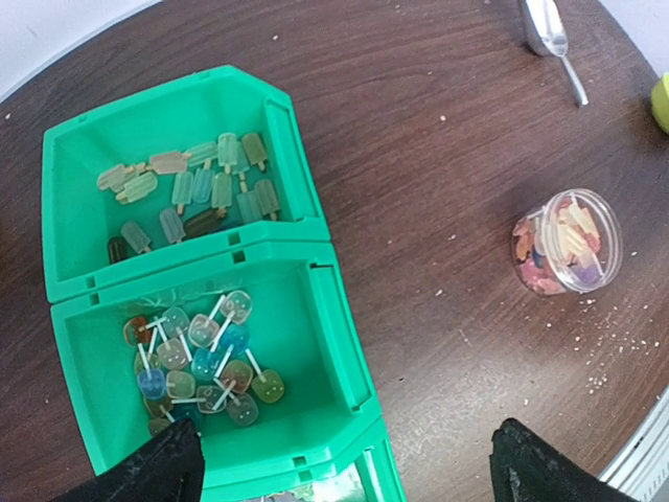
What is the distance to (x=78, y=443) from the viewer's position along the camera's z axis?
21.1cm

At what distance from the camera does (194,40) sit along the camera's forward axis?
0.280 metres

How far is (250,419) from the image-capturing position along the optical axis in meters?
0.228

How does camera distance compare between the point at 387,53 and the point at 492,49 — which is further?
the point at 492,49

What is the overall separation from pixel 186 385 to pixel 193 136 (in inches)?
7.30

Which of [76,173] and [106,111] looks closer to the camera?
[106,111]

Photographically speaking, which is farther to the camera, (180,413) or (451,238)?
(451,238)

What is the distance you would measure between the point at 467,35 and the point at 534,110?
11.4cm

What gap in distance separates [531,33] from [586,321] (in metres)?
0.322

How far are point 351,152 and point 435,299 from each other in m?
0.137

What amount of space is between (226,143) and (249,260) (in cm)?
12.7

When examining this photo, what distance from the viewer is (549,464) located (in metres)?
0.063

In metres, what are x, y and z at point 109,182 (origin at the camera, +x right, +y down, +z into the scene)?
(-0.189, -0.064, 0.237)

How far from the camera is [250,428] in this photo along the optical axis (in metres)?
0.226

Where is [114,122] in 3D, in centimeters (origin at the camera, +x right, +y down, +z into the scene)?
(-15.5, -9.4, 19.1)

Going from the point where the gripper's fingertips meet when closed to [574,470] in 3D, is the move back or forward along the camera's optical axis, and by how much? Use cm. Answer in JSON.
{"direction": "back", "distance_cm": 3.5}

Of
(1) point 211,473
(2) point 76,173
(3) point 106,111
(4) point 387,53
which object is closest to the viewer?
(1) point 211,473

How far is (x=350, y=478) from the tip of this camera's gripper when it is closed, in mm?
182

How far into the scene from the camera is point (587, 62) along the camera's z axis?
0.355 metres

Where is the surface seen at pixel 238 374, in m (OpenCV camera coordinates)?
(-0.074, 0.079, 0.232)

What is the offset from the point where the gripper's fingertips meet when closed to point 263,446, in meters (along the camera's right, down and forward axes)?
(-0.048, 0.054, 0.091)

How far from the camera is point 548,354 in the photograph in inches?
10.94

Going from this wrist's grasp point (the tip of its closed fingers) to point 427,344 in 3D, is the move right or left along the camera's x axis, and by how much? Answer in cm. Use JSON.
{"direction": "right", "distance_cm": 6.4}

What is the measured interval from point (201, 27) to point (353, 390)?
359mm

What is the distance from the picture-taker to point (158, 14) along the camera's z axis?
281 millimetres

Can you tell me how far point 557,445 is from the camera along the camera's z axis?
26.6cm

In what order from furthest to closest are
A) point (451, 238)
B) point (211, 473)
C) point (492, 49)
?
1. point (492, 49)
2. point (451, 238)
3. point (211, 473)
